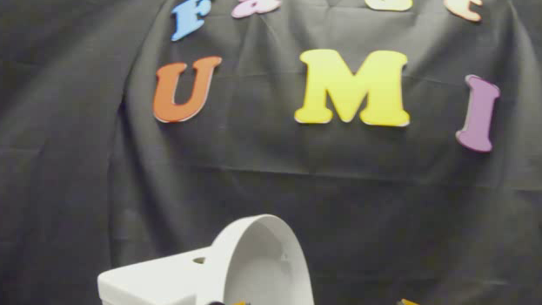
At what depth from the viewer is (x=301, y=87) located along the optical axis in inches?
35.50

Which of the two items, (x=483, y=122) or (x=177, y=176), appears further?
(x=177, y=176)

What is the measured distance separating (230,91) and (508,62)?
3.310 feet

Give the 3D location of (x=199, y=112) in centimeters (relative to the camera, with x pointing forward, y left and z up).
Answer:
(101.3, 26.8, 17.3)

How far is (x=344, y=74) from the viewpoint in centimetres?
86.8

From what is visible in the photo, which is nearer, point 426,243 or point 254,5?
point 426,243

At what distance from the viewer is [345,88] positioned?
0.860 m

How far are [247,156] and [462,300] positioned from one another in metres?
0.917

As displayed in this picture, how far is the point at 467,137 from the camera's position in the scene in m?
0.725

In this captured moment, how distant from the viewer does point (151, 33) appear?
1149 millimetres

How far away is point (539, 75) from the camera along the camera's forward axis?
1.872 feet

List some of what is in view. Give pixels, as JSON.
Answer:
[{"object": "tank", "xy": [152, 299]}]

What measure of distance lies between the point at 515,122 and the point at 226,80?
1014 millimetres

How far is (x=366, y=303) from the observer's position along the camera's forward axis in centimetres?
76.3

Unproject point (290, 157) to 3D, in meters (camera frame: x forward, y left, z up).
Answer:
(0.887, -0.060, -0.017)

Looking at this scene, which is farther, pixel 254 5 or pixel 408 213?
pixel 254 5

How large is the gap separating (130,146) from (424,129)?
3.625 ft

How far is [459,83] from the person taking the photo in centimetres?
75.1
